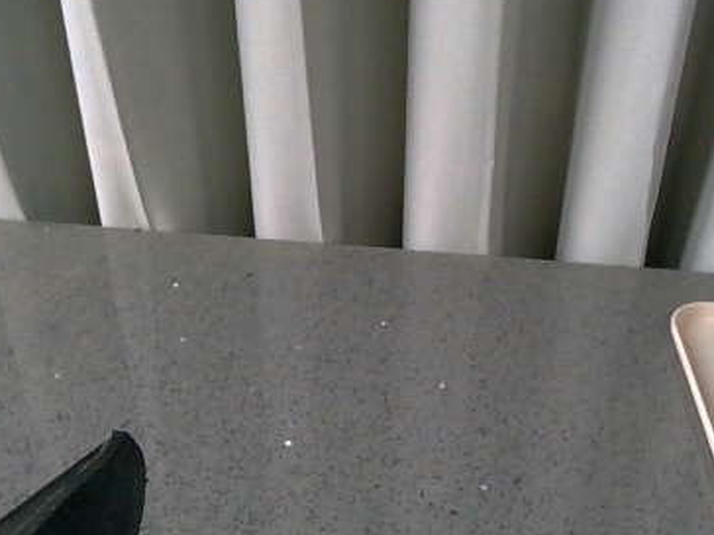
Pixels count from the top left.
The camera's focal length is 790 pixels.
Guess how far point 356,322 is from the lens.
About 572 mm.
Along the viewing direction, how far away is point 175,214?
About 700 mm.
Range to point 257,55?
About 587 mm.
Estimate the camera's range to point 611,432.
About 464 mm.
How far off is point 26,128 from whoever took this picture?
About 679 mm.
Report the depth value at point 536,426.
About 469 mm.
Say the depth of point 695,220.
About 631 mm.
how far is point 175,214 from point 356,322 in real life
About 222 mm.
